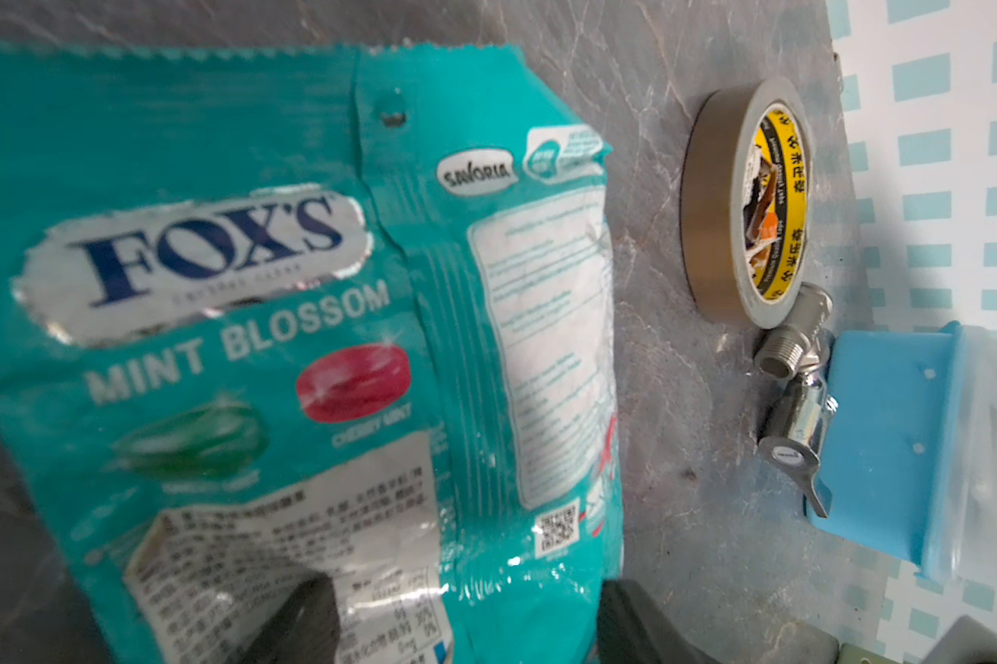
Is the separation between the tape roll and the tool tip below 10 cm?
Nope
